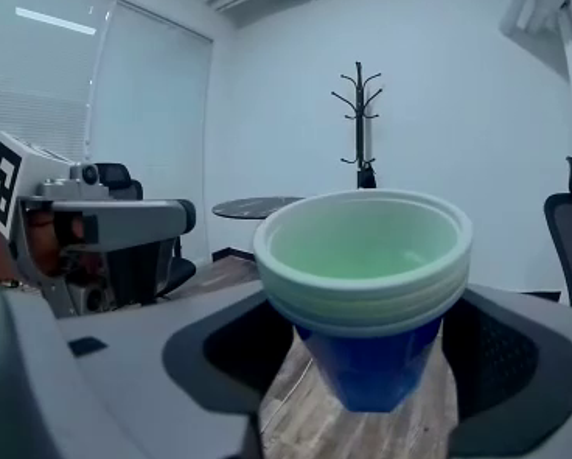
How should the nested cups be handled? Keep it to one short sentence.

Grip them gently so the thin sides don't get crushed.

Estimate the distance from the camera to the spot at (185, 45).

About 2.02m.

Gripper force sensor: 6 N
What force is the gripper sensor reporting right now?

6 N

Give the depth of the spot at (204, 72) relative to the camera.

Somewhere near 2.28m.

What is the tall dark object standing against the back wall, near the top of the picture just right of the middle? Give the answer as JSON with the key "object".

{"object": "coat rack"}

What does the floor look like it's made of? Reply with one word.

Wood

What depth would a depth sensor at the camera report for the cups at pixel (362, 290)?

Roughly 0.05m.

